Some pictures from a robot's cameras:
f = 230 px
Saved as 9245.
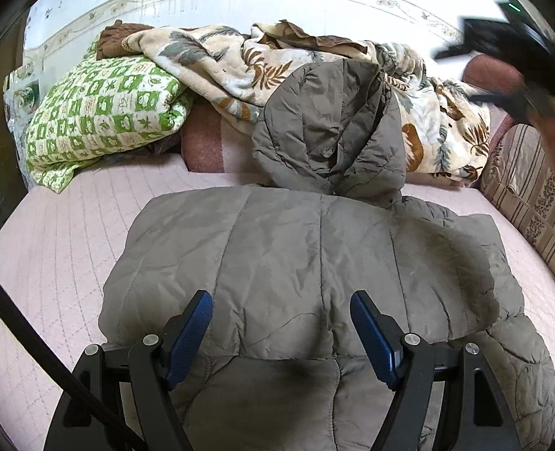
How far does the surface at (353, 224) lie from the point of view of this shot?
Somewhere near 0.202 m.
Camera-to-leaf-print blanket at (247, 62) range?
Depth: 0.355 m.
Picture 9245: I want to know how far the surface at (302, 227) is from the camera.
0.190 m, roughly.
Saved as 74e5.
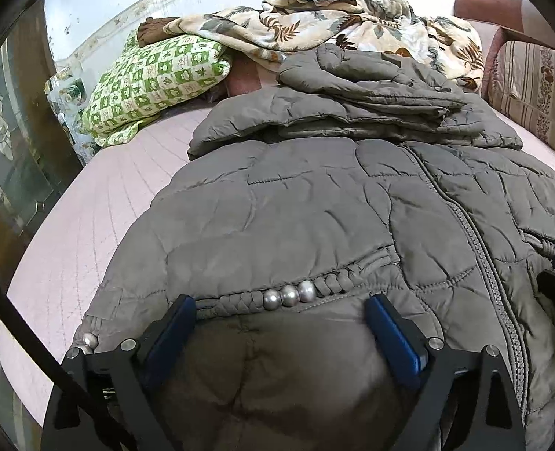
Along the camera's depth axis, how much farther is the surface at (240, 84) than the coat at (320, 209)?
0.378 m more distance.
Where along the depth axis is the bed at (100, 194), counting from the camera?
I'd estimate 0.318 m.
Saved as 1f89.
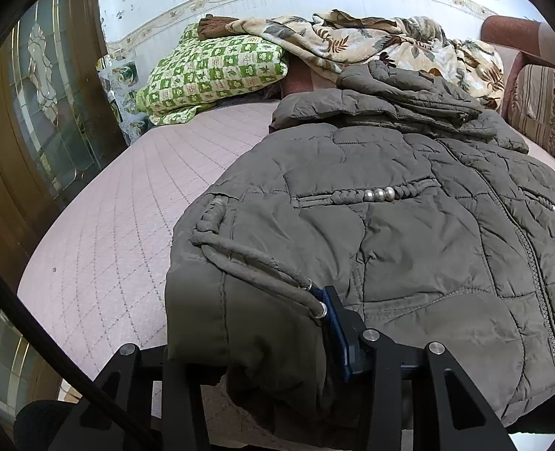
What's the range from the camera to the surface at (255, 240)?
0.125 m or so.
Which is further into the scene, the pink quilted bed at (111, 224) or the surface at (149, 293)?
The more distant is the pink quilted bed at (111, 224).
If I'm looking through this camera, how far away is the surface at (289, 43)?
Somewhere near 0.485 m.
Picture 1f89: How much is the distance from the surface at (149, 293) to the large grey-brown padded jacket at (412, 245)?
That's roughly 0.191 m.
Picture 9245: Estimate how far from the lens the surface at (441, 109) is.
The surface at (441, 109) sits about 0.421 m away.
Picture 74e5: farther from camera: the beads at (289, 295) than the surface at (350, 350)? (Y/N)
Y.
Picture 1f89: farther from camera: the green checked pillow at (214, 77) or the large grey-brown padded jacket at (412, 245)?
The green checked pillow, I'd say.
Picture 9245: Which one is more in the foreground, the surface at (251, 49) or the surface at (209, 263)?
The surface at (209, 263) is nearer.
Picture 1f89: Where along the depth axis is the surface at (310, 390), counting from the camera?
Depth: 0.069 m.
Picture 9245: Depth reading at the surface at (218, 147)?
I'd say 0.428 m.
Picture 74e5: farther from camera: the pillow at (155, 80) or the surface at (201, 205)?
Probably the pillow at (155, 80).
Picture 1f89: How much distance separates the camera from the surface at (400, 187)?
I'd estimate 0.164 m.
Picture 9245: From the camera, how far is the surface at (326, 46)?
I'd say 0.405 m.
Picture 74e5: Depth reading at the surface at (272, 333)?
Depth: 0.095 m.
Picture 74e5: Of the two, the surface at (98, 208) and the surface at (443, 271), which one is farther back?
The surface at (98, 208) is farther.
